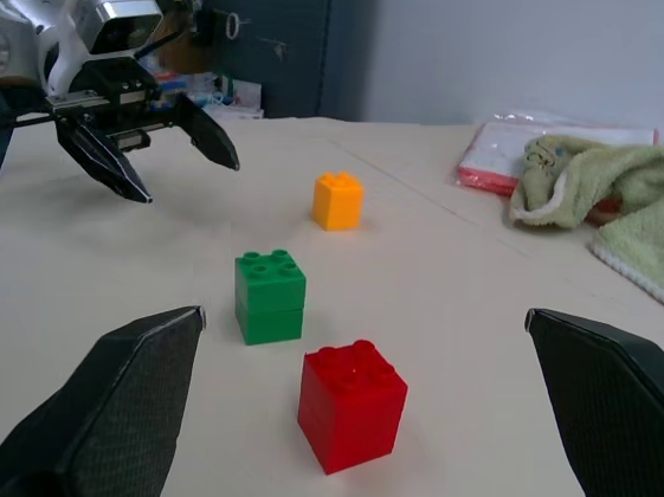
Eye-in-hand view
Input: Can you estimate how wide the orange cube actually is? Measure in cm. Reply in plain English.
Output: Something like 4.0 centimeters.
Input: What's the depth of the orange cube in this frame? Measure in cm. Reply in plain English.
Output: I'd estimate 37.9 centimeters.
